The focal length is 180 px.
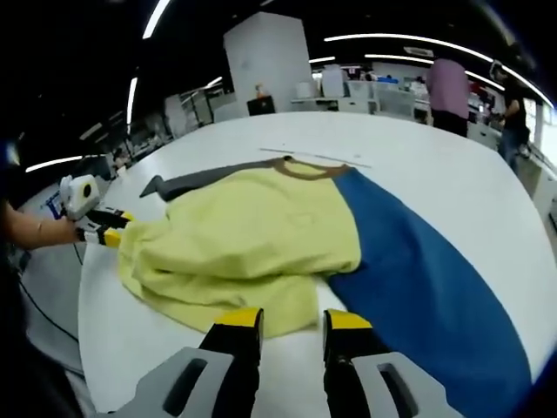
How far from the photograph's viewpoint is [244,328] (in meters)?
0.079

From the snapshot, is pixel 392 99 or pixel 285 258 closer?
pixel 285 258

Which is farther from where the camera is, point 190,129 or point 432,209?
point 190,129

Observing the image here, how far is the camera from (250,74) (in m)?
2.180

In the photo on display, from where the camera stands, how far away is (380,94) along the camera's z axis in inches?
58.89

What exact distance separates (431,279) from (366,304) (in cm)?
6.2

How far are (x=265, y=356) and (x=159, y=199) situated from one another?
0.400m

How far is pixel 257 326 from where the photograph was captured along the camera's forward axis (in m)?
0.082

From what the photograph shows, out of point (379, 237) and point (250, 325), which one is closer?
point (250, 325)

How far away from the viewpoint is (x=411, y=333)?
0.091 m

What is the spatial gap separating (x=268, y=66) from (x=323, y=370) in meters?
3.097

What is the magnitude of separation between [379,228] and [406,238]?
3.0cm

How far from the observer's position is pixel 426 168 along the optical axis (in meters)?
0.259

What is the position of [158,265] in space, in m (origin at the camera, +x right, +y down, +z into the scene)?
(-0.122, 0.039, 0.140)

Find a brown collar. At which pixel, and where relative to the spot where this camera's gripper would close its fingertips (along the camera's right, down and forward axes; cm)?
(309,169), offset (2.3, -14.5, 16.4)

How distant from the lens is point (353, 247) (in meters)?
0.149

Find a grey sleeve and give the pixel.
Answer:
(209, 181)

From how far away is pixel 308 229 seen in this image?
0.560 feet

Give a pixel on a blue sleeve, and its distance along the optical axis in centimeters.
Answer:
[426, 279], 11.6 centimeters

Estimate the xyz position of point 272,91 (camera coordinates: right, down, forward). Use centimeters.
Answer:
(-23.1, -196.9, 223.5)
